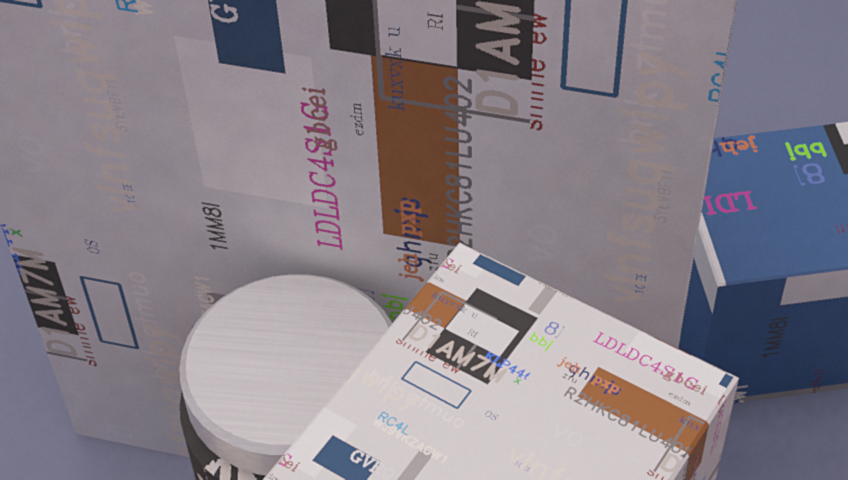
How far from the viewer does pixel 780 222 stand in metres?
0.524

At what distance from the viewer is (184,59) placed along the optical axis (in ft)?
1.302

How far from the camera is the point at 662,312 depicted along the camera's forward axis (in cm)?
42.7

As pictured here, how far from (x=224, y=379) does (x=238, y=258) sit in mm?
47

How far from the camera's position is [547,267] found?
42.4 cm

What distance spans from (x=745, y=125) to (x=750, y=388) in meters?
0.142

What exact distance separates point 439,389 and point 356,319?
11.3 cm

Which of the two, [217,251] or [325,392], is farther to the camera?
[217,251]

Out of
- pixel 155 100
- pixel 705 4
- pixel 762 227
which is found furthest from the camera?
pixel 762 227

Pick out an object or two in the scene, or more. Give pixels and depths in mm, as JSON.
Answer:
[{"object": "jar", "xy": [269, 369], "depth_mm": 424}]

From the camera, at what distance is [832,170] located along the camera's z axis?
0.539 metres

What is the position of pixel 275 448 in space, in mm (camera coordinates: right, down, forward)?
(-39, 55, 409)

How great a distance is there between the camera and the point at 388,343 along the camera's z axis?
1.089 ft

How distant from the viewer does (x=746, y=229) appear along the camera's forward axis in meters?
0.523

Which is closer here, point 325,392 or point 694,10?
point 694,10

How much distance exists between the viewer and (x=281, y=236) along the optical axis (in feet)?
1.455

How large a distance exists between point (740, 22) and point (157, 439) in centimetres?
32.5

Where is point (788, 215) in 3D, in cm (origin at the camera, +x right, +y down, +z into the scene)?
(12.4, -0.8, 52.6)
